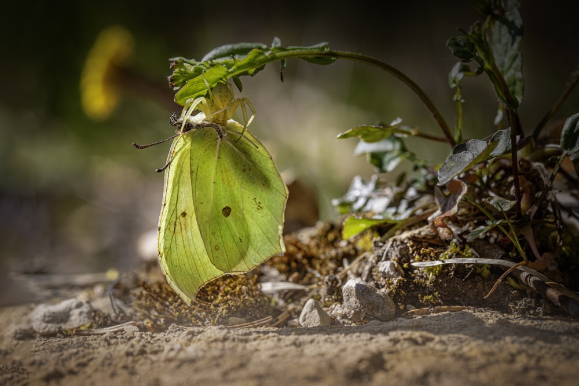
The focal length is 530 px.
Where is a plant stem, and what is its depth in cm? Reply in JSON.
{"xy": [378, 65], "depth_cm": 8.5}
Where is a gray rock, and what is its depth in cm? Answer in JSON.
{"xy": [60, 316], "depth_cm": 9.4}
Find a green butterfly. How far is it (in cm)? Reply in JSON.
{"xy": [218, 196], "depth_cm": 8.8}
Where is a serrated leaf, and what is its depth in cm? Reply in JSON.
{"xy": [377, 131], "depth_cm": 9.3}
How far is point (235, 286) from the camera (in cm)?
9.1
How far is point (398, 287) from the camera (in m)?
0.082
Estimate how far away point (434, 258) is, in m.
0.084
